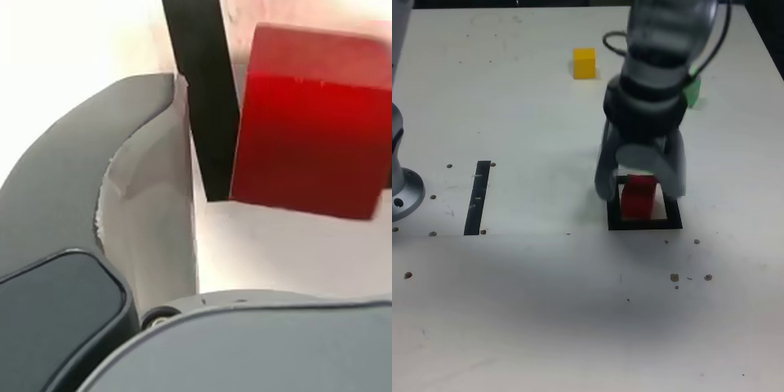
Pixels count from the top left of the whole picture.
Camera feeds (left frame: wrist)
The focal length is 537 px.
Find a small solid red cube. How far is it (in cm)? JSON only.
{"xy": [318, 119], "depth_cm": 13.7}
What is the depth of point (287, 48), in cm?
15.1
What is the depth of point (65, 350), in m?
0.062
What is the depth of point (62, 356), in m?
0.062
